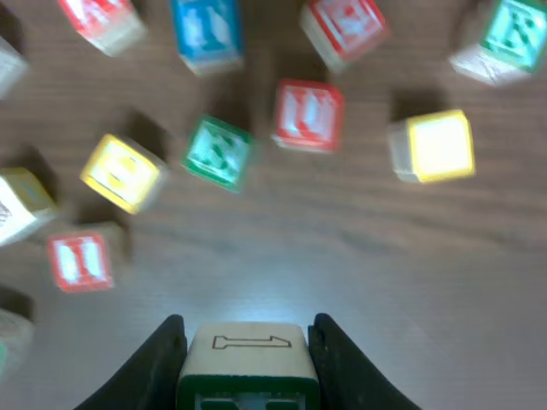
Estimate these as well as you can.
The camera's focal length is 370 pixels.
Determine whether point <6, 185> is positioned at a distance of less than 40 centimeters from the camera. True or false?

True

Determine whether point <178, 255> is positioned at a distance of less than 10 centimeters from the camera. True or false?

False

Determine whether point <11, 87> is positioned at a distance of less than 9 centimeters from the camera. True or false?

False

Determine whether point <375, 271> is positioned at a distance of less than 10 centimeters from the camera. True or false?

False

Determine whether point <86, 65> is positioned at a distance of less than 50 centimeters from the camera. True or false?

True

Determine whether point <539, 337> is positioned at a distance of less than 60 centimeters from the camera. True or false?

True

